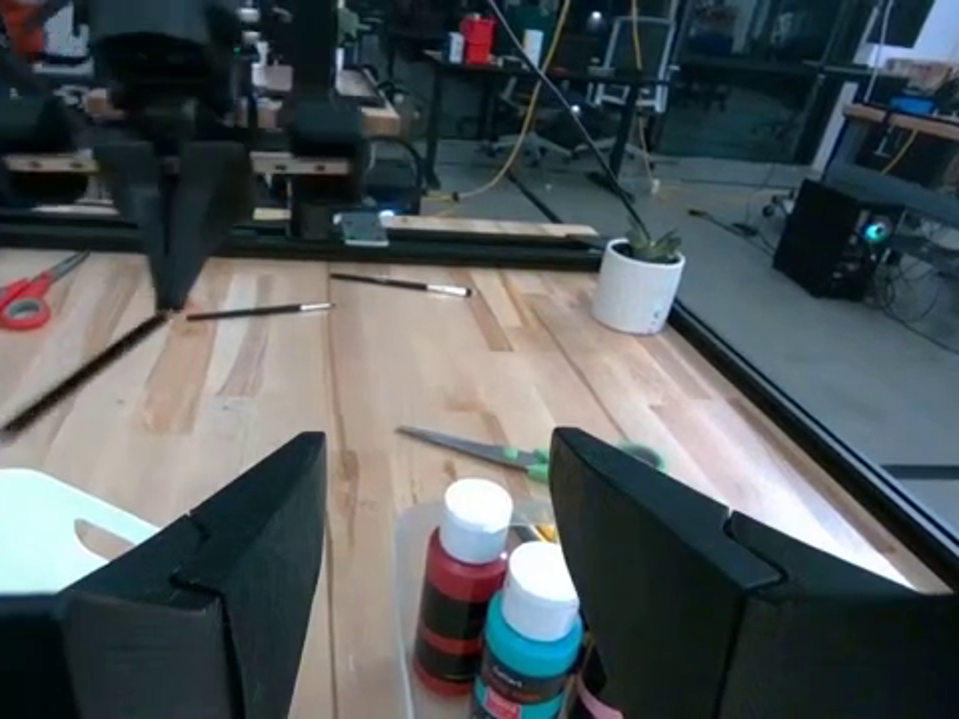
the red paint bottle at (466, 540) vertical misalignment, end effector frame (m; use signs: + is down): +0.094
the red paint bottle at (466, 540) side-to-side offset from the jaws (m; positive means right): +0.017
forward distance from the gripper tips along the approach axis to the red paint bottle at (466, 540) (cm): 10.7
